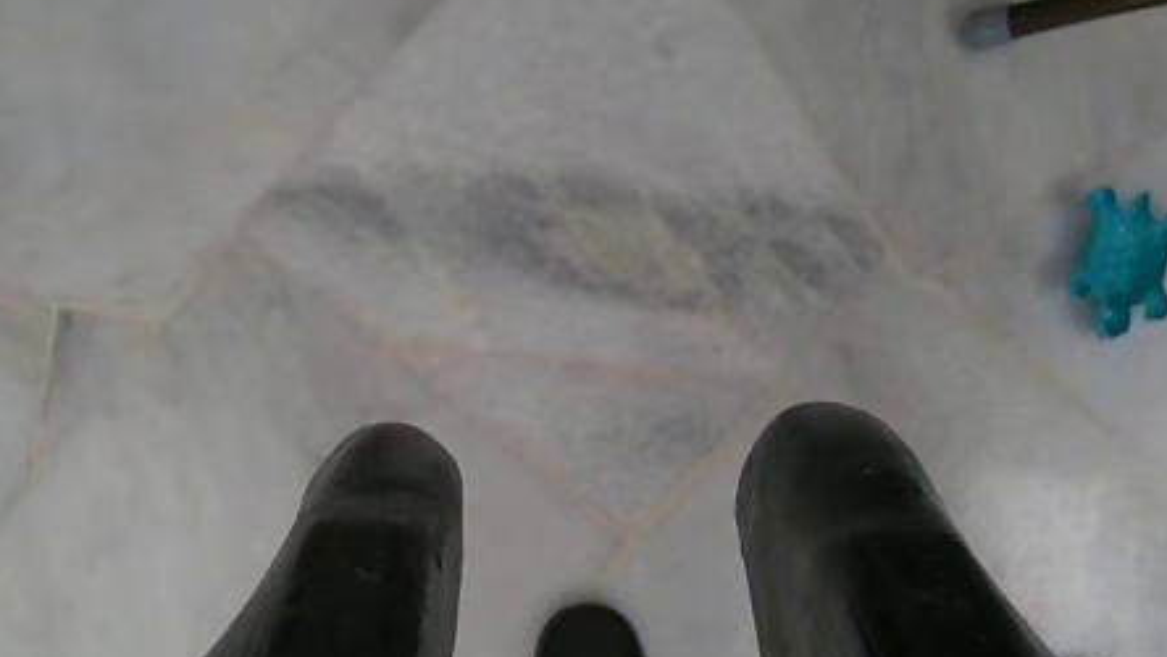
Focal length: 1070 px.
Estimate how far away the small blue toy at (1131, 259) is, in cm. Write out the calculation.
Real size ≈ 9.1 cm
Endpoints: (1115, 338), (1145, 196)
Apparent size = sqrt((1145 - 1115)^2 + (338 - 196)^2) = 145 px
Depth = focal length * real size / apparent size = 1070 * 9.1 / 145 = 67.2 cm
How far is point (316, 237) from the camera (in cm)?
67.1
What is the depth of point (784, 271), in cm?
67.2
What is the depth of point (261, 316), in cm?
66.8
